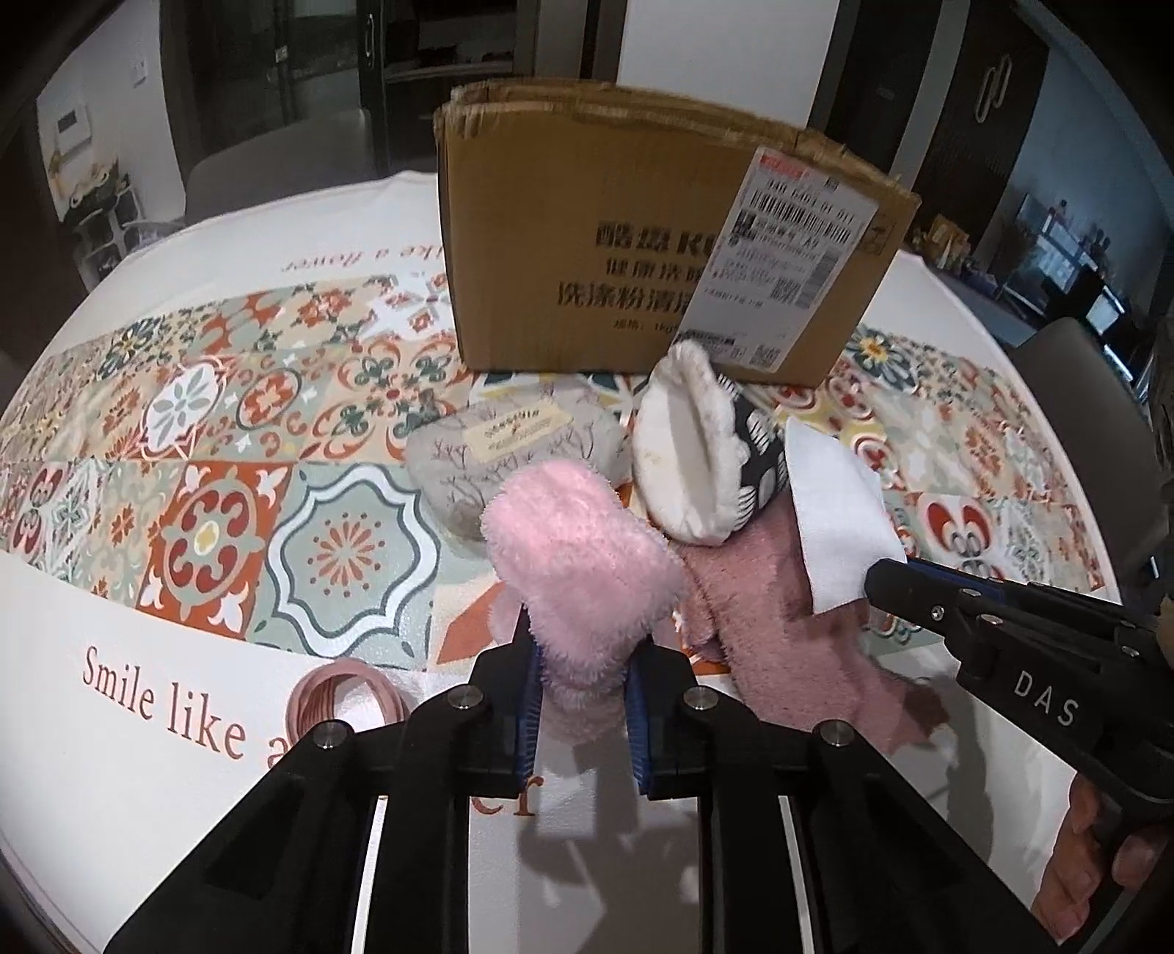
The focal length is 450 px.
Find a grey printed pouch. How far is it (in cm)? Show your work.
Position in the image: (514, 448)
Edges: (422, 492), (615, 418)
Span in the image = √((615 - 422)² + (492 - 418)²) = 207 px
True span ≈ 9.0 cm
Distance = focal length · true span / span in the image = 450 · 9.0 / 207 = 19.6 cm
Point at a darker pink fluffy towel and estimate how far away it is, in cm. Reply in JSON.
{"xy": [793, 639], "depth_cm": 16.2}
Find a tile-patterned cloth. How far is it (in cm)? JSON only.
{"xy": [221, 441], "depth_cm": 21.0}
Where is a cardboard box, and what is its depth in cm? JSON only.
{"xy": [646, 235], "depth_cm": 17.6}
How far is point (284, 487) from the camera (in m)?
0.20
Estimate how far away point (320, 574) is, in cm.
17.7
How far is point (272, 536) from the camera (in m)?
0.18
